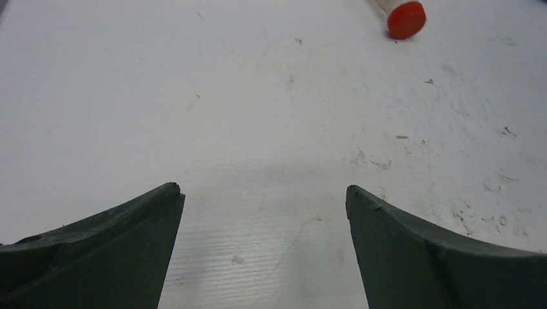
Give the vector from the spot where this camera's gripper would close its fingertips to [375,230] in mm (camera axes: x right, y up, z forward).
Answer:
(44, -11, -44)

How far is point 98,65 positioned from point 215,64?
4.40 inches

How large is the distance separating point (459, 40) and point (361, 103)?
0.191 meters

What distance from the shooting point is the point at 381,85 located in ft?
0.991

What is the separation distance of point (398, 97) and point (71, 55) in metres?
0.335

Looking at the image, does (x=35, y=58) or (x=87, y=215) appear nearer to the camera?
(x=87, y=215)

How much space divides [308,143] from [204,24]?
0.602ft

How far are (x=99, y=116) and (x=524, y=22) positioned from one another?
1.809 feet

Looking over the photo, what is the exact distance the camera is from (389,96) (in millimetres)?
296

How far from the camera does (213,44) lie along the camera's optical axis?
29.9cm

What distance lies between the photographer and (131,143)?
0.236 meters

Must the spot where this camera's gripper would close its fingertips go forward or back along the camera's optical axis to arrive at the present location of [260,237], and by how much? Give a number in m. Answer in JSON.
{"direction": "forward", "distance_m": 0.065}

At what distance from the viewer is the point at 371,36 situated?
0.337 meters

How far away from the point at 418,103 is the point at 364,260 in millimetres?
237

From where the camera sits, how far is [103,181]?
0.718ft

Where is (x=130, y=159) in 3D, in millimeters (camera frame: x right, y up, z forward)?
(-117, -1, 230)

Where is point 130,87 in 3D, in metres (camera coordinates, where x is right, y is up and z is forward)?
(-0.133, 0.067, 0.262)

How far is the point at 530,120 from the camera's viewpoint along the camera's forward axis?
1.004 ft

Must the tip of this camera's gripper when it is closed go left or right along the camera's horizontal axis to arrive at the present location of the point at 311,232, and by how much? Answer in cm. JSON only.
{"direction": "right", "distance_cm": 3.6}

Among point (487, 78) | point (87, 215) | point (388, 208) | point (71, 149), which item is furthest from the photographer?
point (487, 78)

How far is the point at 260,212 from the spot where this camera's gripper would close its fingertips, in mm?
78

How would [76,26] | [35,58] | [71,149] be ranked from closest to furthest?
[71,149], [35,58], [76,26]

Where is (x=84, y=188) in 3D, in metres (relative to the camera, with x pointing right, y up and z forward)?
(-0.145, -0.023, 0.215)

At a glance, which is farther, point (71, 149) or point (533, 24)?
point (533, 24)

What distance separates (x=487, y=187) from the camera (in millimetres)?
259

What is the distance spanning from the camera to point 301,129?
0.263 metres
